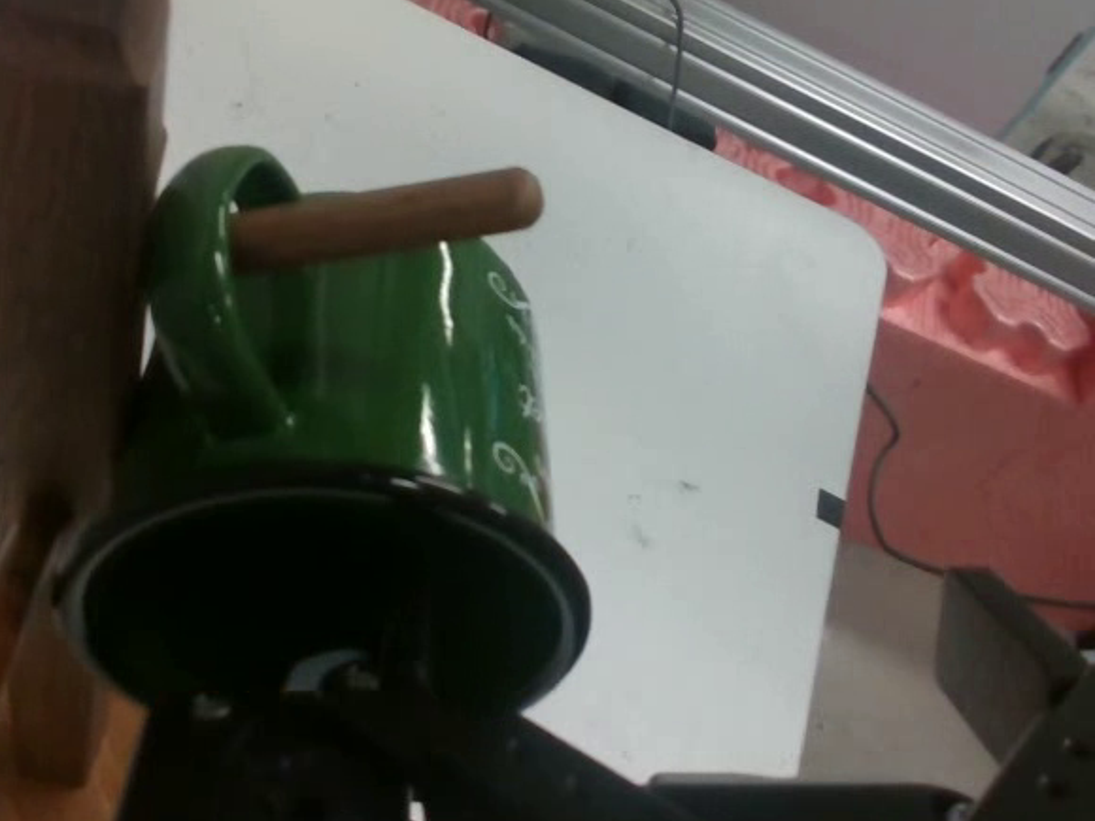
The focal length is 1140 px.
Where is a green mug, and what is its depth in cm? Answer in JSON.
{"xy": [333, 491], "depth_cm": 17.2}
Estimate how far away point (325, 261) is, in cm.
17.5
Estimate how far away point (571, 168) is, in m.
0.64
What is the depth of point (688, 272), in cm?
62.4
